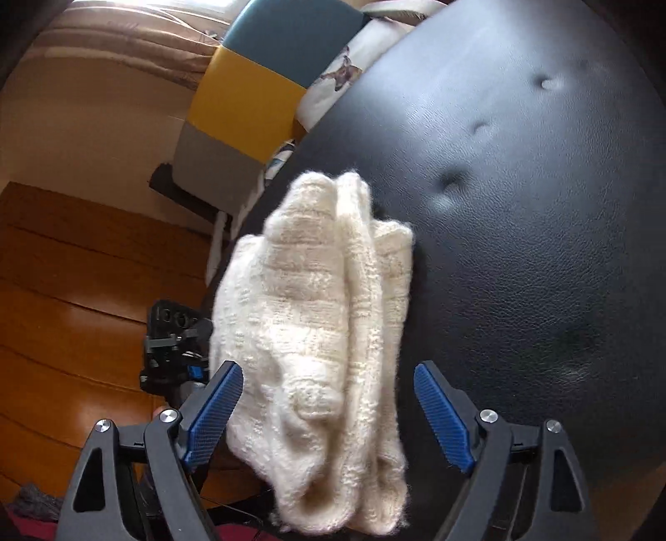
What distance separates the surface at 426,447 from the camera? The distance from the camera to the surface at 426,447 is 13.8 centimeters.
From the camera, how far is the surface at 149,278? Relative to the camera, the surface at 149,278 sits at a depth of 132.8 centimeters.
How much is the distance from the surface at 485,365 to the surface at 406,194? The distance of the surface at 485,365 from the surface at 406,194 is about 15.4 centimeters.
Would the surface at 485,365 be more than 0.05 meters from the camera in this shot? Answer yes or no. yes
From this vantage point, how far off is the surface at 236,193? The surface at 236,193 sits 114.4 centimeters from the camera.
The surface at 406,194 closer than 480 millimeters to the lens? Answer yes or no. yes
